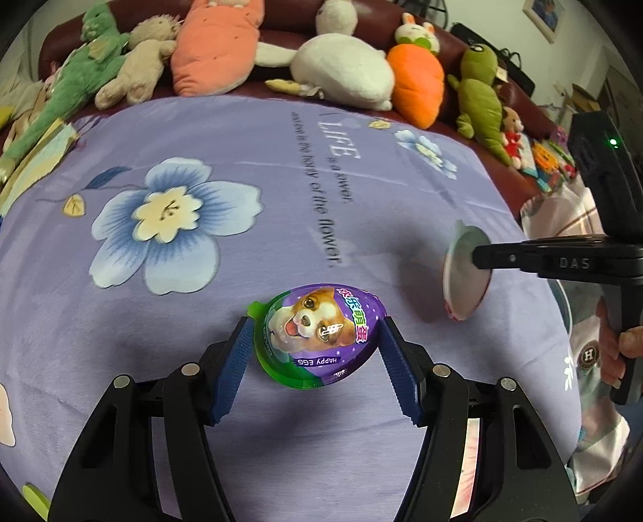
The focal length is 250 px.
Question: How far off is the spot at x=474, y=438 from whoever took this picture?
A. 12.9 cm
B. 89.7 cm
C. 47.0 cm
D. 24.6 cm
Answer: A. 12.9 cm

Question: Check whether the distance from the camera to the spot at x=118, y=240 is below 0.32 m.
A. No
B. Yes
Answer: B. Yes

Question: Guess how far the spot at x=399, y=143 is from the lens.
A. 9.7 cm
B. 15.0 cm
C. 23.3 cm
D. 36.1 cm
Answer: D. 36.1 cm

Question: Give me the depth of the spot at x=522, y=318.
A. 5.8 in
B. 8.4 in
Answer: B. 8.4 in

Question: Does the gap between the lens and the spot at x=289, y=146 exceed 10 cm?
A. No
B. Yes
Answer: B. Yes

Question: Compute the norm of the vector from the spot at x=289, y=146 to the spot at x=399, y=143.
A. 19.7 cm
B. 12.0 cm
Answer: A. 19.7 cm

